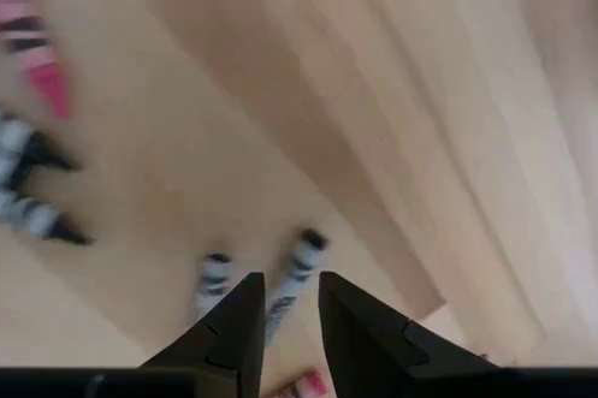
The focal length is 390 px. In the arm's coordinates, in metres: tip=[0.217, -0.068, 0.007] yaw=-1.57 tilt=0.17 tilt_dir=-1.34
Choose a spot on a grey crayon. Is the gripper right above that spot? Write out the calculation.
Grey crayon: at (288, 286)
Spot straight below the gripper: (282, 260)
Gap right in the image ≈ 0.003 m
Gap up in the image ≈ -0.009 m
Image right, in the arm's axes = (cos(yaw), sin(yaw)) = (cos(-1.57), sin(-1.57)) = (0.001, -1.000)
Image up, in the arm's axes = (-sin(yaw), cos(yaw)) = (1.000, 0.001)
Move = gap right × image right + gap up × image up = 0.003 × (0.001, -1.000) + (-0.009) × (1.000, 0.001) = (-0.009, -0.003) m
Goal = tip + move = (0.217, -0.068) + (-0.009, -0.003) = (0.208, -0.071) m
Distance to move = √((-0.009)² + (-0.003)²) = 0.009 m
Lined up (within 0.02 m)? 0.009 < 0.02, so yes
